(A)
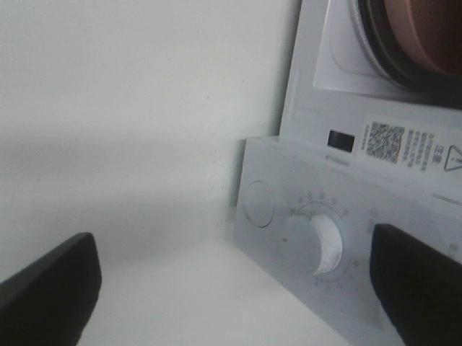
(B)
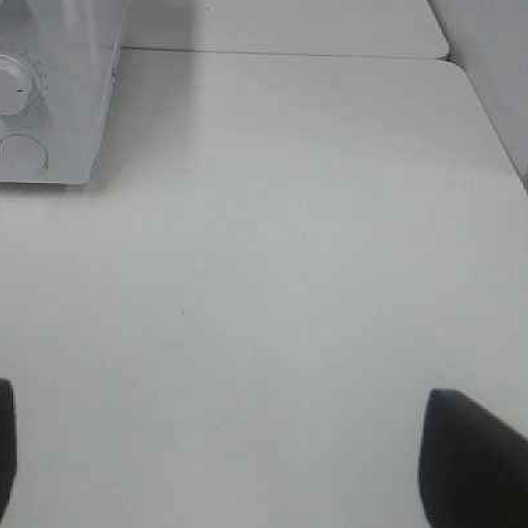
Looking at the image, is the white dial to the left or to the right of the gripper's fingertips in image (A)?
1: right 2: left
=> 1
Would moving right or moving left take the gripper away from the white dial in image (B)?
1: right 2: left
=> 1
